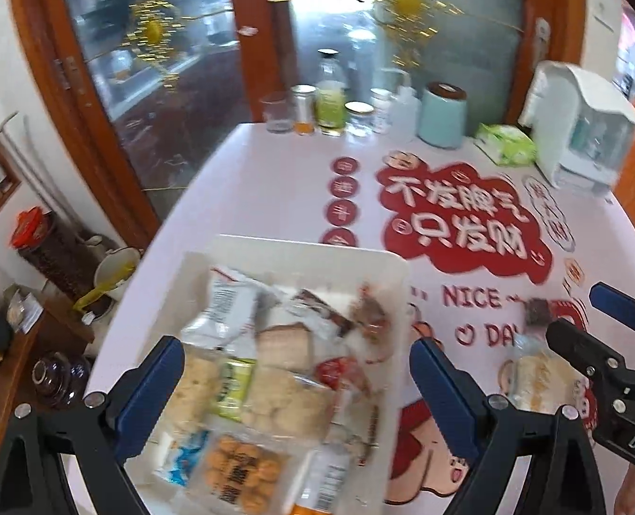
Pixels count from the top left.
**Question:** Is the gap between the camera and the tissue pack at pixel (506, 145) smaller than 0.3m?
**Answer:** Nope.

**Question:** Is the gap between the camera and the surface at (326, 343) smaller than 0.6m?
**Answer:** Yep.

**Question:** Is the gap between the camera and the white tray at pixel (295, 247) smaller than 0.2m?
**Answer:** Nope.

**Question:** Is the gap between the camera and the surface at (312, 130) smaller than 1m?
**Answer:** Yep.

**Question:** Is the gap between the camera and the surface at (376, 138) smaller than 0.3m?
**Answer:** Nope.

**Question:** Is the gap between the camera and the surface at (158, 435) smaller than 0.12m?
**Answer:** Nope.

